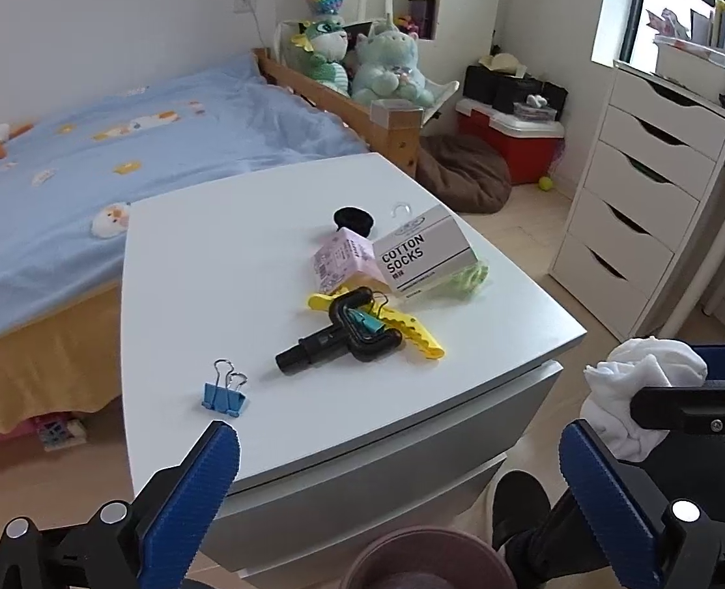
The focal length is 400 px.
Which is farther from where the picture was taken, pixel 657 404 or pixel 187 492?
pixel 657 404

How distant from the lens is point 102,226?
1.657 feet

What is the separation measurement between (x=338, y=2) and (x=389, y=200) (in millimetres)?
1159

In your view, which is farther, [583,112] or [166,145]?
[583,112]

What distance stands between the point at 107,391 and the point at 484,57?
1891 millimetres

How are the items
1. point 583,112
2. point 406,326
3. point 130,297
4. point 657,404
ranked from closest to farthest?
point 657,404 < point 406,326 < point 130,297 < point 583,112

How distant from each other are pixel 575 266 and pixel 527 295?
87.7 cm

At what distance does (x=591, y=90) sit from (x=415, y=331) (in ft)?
5.415

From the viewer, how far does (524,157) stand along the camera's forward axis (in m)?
1.527

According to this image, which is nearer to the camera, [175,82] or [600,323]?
[600,323]

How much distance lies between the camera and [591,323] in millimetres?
1002

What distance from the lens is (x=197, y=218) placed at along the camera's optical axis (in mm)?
404

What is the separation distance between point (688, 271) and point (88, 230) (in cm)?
127.3

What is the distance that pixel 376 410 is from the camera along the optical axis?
237 mm

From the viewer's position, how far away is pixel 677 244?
718 millimetres

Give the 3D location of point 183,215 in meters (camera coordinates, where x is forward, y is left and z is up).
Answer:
(0.409, 0.200, 0.088)

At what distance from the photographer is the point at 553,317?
0.999 feet

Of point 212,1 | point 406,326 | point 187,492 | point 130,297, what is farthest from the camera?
point 212,1

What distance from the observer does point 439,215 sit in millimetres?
289

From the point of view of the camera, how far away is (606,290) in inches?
38.01

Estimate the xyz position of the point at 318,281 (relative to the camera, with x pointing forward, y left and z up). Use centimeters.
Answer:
(32.2, 3.5, 1.1)

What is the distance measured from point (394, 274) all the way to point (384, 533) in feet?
1.079

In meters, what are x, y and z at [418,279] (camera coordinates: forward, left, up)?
(0.281, -0.039, 0.011)
